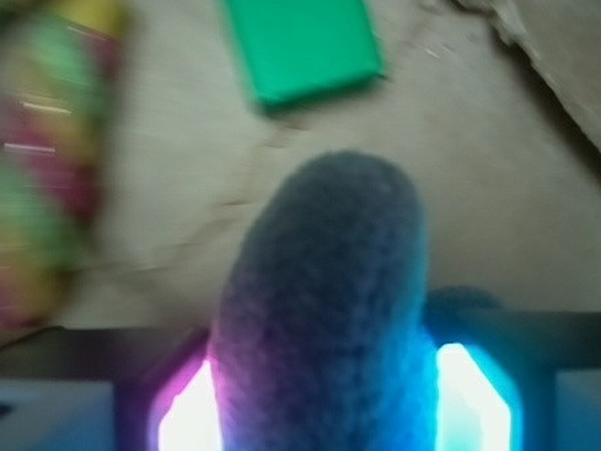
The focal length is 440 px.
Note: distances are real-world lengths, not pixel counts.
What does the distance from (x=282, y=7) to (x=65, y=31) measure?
0.148 feet

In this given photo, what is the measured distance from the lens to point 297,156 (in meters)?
0.104

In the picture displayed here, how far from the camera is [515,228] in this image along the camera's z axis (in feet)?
0.353

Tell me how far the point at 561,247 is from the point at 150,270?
0.101 metres

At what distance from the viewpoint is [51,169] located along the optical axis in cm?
8.7

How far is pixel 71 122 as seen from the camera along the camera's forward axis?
88mm

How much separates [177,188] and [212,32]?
3.7 centimetres

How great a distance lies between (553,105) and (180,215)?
9.6 cm

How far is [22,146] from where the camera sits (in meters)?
0.086

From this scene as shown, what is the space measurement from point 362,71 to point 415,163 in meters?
0.028

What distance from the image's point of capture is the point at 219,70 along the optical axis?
10.2 cm

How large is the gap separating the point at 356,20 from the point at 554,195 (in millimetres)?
66

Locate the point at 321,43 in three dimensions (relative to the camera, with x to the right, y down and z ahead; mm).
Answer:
(4, -38, 89)

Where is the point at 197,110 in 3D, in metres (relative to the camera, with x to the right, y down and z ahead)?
(-0.024, -0.027, 0.102)

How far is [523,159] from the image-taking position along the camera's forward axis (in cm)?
10.7

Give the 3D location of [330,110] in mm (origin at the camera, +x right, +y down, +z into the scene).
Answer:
(7, -27, 104)

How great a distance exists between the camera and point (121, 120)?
10.2 centimetres

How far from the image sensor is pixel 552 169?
107 millimetres
